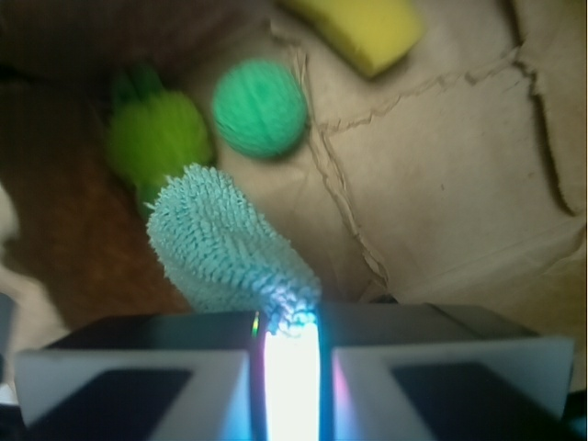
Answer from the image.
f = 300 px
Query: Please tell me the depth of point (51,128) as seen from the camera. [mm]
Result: ~124 mm
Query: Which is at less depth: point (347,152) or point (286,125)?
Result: Point (286,125)
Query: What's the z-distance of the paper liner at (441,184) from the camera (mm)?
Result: ~170 mm
